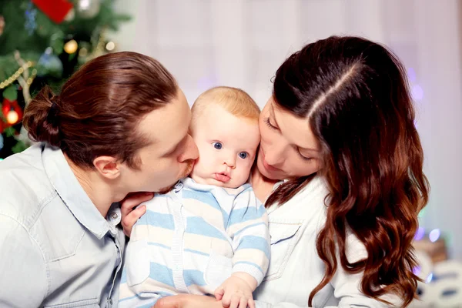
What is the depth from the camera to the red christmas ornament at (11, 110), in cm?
314.1
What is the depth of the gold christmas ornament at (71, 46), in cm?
326.0
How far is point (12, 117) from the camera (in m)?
3.135
